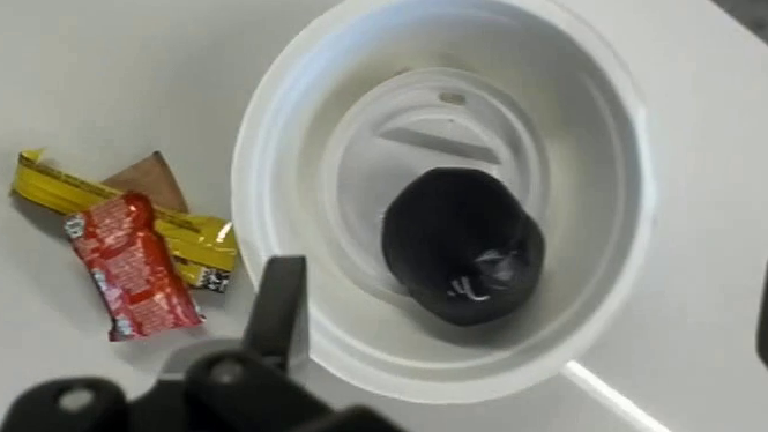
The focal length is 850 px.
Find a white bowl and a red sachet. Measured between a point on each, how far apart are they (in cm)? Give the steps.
White bowl: pixel (478, 27), depth ≈ 31.0 cm
Red sachet: pixel (124, 255), depth ≈ 32.9 cm
Offset across the image ≈ 16.0 cm
Depth offset = 32.9 - 31.0 = 1.9 cm
Distance = √(offset across the image² + depth offset²) = √(16.0² + 1.9²) = 16.1 cm
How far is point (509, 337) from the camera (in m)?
0.326
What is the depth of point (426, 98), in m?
0.332
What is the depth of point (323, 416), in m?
0.099
